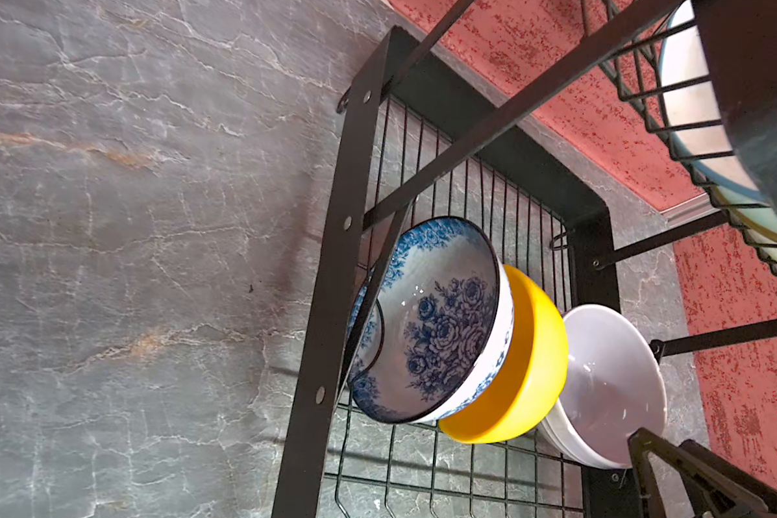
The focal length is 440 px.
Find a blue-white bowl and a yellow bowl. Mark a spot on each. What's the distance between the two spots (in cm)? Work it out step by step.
Blue-white bowl: pixel (429, 360), depth ≈ 29.2 cm
Yellow bowl: pixel (515, 403), depth ≈ 25.6 cm
Gap across the image ≈ 5.3 cm
Depth gap = 29.2 − 25.6 = 3.6 cm
Distance = √(gap across the image² + depth gap²) = √(5.3² + 3.6²) = 6.4 cm
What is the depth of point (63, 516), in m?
0.192
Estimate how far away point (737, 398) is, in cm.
67.3
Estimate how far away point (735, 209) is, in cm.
21.0
